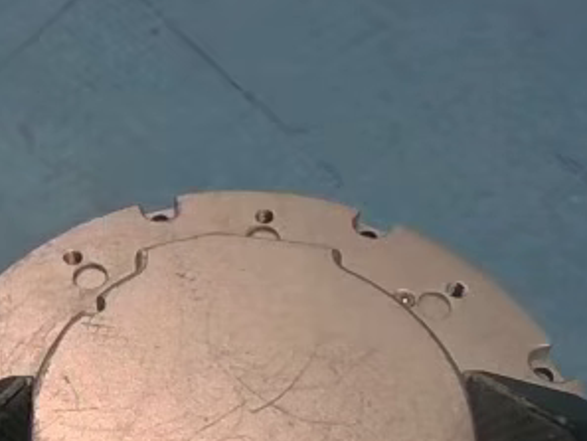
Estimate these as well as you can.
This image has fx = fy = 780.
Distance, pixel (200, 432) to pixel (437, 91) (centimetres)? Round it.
15 centimetres.
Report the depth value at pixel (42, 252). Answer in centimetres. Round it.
12 centimetres.
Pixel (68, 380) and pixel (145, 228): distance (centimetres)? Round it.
3 centimetres.
